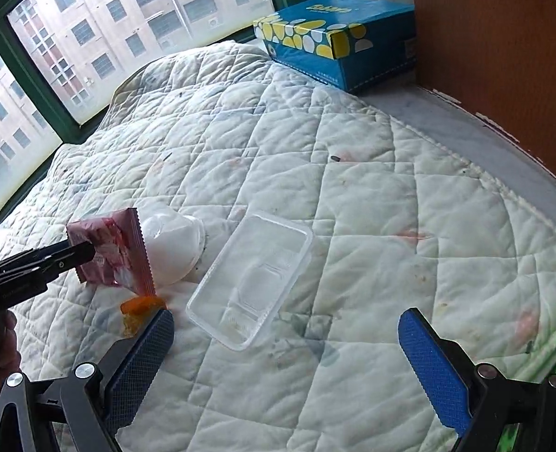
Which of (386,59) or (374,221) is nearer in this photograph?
(374,221)

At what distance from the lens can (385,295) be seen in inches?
6.67

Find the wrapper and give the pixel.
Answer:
(112,251)

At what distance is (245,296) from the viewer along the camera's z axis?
20.1 cm

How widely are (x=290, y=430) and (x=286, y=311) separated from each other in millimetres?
79

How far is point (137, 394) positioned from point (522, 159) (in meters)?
0.326

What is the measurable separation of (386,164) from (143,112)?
0.444 metres

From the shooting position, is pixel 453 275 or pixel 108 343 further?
pixel 108 343

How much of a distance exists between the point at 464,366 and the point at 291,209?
0.598 feet

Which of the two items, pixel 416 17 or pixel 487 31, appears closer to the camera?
pixel 487 31

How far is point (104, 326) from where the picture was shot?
22.3cm

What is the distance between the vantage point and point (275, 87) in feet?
1.173

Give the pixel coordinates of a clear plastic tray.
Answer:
(254, 279)

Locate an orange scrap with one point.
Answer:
[140,307]

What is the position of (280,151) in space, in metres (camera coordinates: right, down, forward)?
(0.002, -0.073, 0.277)

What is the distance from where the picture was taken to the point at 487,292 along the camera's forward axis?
0.145 meters

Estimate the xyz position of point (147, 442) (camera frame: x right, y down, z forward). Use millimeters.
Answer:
(-99, 161, 151)

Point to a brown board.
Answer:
[530,46]

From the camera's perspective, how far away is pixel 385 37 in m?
0.266

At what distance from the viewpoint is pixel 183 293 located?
0.218 m

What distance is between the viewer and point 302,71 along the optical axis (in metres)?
0.367
